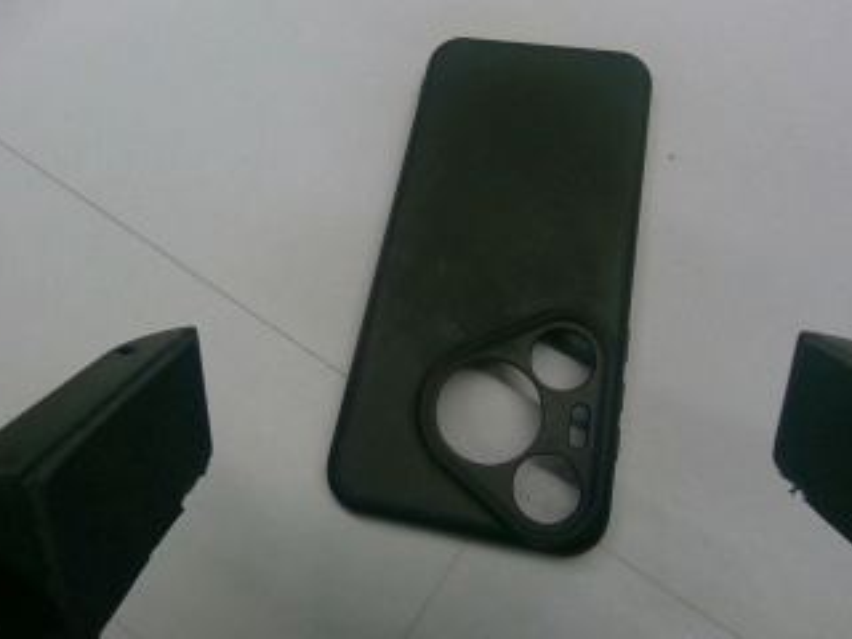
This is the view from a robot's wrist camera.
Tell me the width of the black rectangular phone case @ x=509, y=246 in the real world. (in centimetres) About 7.6cm.
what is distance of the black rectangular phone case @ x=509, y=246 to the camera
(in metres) About 0.178m.
